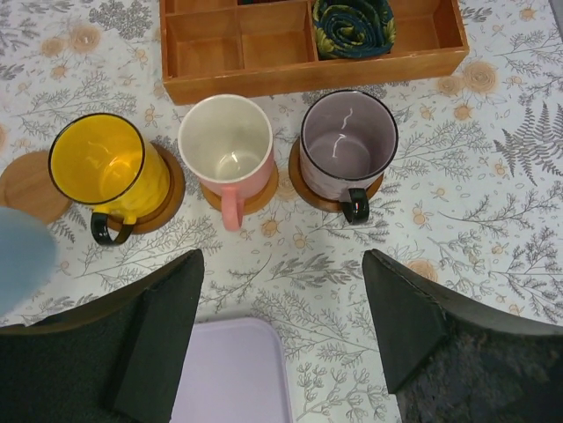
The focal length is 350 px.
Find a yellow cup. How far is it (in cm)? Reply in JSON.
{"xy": [104, 166], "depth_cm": 37.7}
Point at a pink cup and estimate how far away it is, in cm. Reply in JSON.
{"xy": [225, 140], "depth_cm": 36.8}
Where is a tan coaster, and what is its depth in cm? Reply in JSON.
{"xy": [28, 191], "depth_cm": 39.3}
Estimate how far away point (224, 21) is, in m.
0.410
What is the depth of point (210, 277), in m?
0.379
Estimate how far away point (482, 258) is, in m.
0.382
